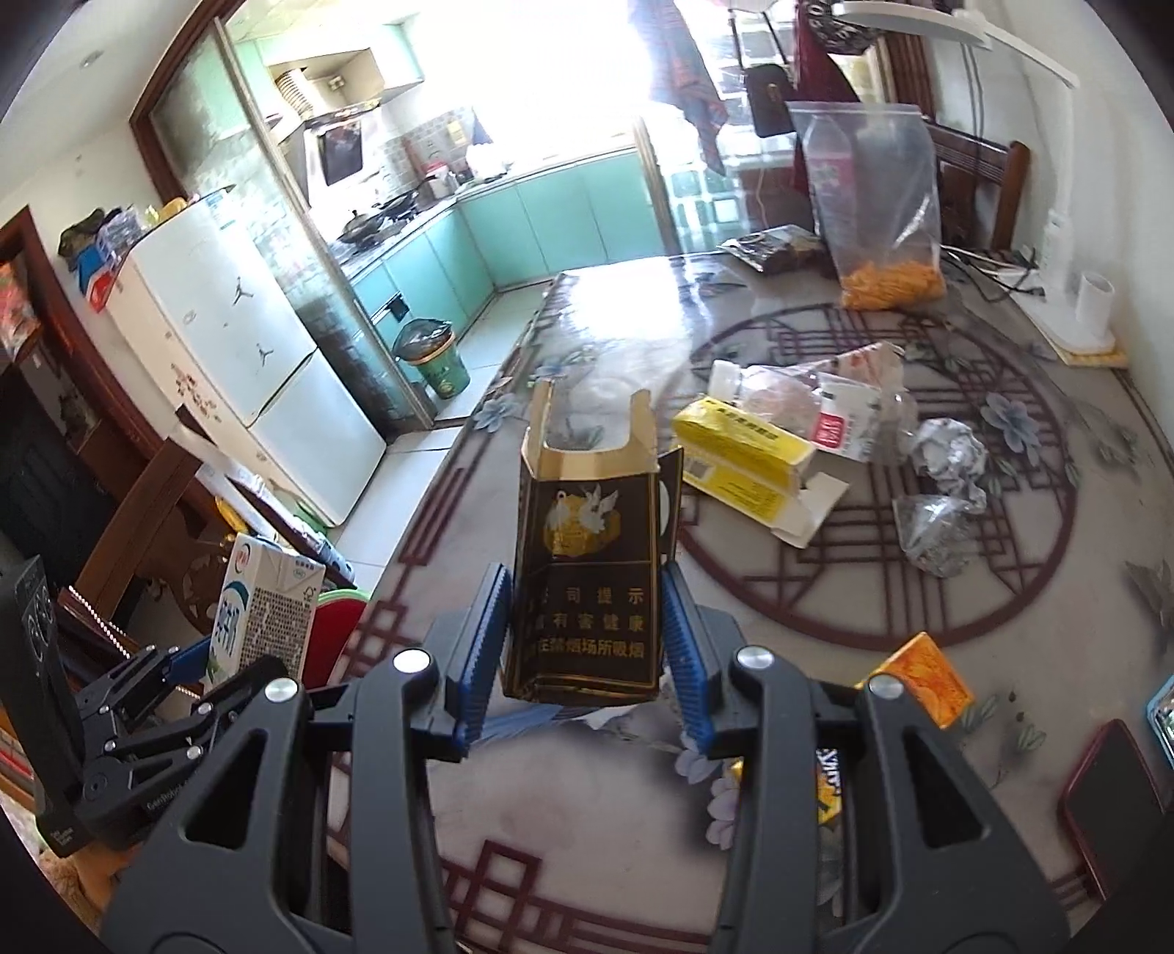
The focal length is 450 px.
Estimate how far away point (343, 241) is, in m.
2.088
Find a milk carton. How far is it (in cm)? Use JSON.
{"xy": [271, 591], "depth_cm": 16.5}
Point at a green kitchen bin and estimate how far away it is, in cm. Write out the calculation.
Pixel: (425, 343)
Edges: (420, 372), (454, 336)
Span in pixels = sqrt((454 - 420)^2 + (372 - 336)^2) = 50 px
Real span ≈ 23.4 cm
Depth = focal length * real span / span in pixels = 450 * 23.4 / 50 = 210.6 cm
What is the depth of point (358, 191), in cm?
226.4
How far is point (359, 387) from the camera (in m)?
1.934
